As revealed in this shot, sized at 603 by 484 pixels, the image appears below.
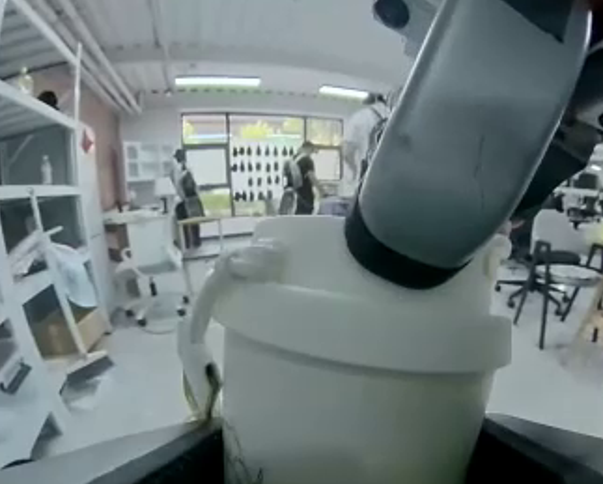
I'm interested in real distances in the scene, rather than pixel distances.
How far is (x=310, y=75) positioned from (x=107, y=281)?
152.08 inches

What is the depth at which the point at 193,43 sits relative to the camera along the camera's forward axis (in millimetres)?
3307

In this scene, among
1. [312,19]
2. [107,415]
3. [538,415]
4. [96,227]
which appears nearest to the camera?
[538,415]

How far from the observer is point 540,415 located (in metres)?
0.846

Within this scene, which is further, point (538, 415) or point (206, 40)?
point (206, 40)

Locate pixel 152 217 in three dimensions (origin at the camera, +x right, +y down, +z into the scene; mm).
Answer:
(-1420, -254, 2611)

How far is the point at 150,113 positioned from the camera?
448.2 centimetres

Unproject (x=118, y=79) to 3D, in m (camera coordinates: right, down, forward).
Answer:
(-2.389, -2.140, 3.245)

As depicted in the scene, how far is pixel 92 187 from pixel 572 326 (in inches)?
152.36

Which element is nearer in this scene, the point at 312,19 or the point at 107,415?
the point at 107,415

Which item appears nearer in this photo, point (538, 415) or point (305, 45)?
point (538, 415)

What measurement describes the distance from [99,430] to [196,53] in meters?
4.115

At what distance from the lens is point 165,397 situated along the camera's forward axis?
121.8 cm

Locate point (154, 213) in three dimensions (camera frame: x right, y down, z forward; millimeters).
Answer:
(-1434, -295, 2674)

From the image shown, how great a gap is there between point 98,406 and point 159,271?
1086 mm

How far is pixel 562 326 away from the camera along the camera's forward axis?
1.530 metres

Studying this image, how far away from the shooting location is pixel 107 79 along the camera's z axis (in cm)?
316.9

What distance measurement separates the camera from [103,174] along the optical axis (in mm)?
3755

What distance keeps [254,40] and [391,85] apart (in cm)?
223.6

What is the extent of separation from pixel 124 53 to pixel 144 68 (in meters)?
0.379

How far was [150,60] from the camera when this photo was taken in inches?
128.06

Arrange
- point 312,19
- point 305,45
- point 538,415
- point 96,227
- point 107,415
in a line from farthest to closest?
point 305,45
point 312,19
point 96,227
point 107,415
point 538,415

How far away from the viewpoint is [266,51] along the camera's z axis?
3.666m
